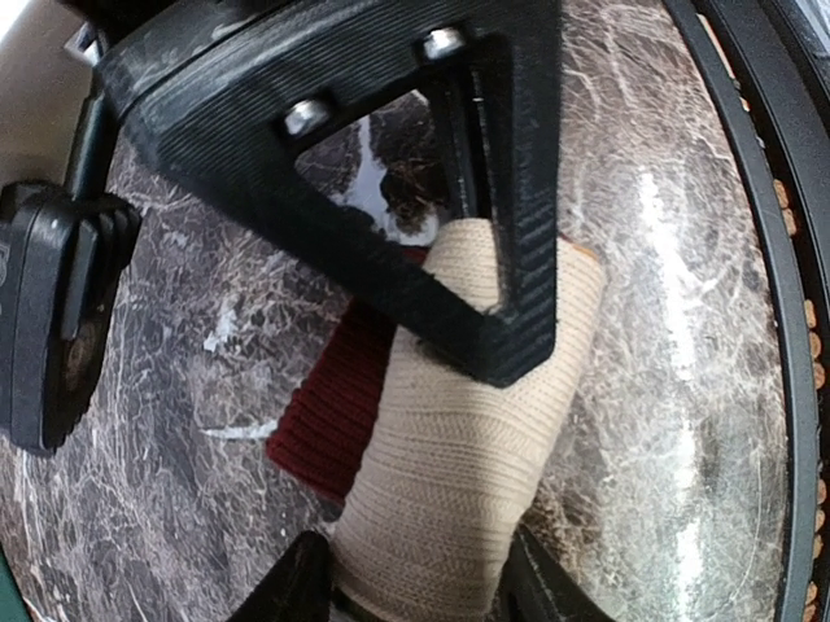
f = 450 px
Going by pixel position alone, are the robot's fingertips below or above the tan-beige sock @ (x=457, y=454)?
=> Below.
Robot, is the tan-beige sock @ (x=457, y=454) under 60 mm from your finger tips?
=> Yes.
